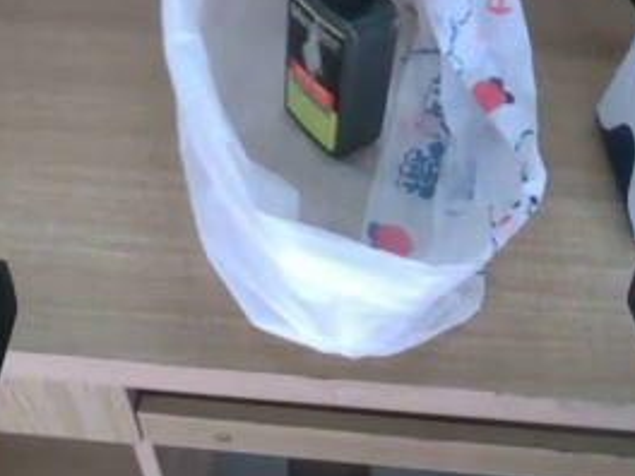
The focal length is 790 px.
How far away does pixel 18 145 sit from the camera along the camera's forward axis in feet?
1.610

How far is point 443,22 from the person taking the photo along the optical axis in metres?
0.507

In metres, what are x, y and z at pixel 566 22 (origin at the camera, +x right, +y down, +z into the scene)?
(0.178, -0.153, 0.606)

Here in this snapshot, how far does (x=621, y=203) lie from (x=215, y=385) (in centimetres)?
27.0

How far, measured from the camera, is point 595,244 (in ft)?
1.569

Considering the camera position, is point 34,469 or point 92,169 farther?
point 34,469

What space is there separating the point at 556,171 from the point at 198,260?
0.757 feet

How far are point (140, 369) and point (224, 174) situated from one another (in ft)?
0.377

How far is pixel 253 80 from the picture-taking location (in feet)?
1.730

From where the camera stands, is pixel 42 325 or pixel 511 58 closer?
pixel 42 325

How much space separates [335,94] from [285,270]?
147 mm

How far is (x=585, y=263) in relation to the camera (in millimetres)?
469

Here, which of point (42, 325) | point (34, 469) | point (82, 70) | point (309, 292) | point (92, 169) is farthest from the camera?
point (34, 469)

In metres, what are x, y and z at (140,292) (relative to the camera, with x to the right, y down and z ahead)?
(-0.097, 0.030, 0.428)

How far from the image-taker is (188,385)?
0.409 meters

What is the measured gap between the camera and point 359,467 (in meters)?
1.108

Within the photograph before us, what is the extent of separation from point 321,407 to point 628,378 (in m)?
0.173

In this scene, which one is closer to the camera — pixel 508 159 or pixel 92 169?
pixel 508 159

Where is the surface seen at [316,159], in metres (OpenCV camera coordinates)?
(-0.001, -0.047, 0.497)

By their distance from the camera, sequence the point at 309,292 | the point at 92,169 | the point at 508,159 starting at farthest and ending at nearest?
the point at 92,169, the point at 508,159, the point at 309,292

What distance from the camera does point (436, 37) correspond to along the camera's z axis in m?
0.507

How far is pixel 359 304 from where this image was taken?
35.7 cm

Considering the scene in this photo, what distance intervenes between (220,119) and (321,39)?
103 mm
